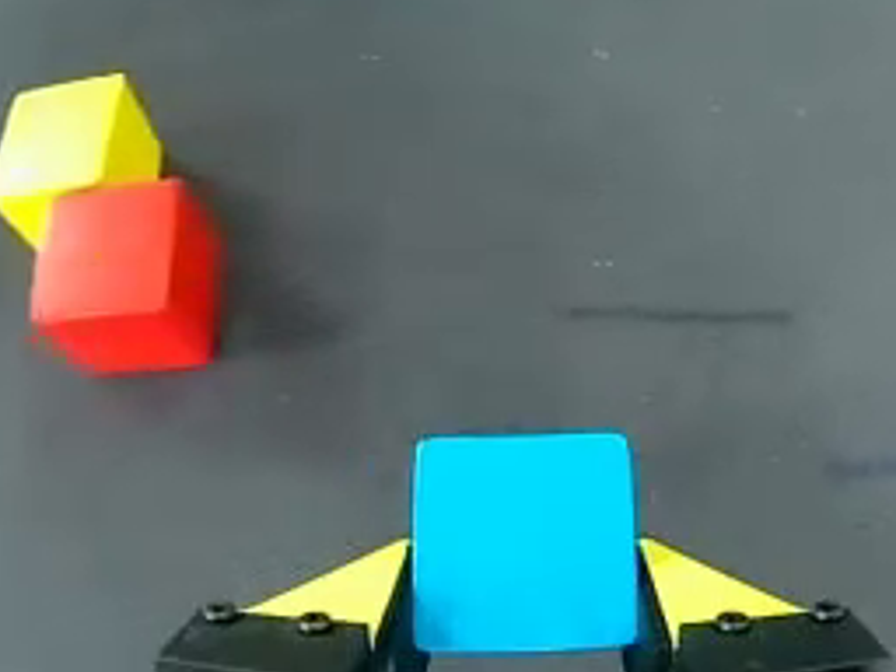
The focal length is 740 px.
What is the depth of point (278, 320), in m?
0.15
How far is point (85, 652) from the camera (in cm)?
11.5
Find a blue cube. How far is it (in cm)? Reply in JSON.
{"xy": [523, 519], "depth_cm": 9.8}
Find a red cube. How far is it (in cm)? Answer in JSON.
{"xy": [127, 271], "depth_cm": 12.3}
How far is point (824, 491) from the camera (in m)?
0.15
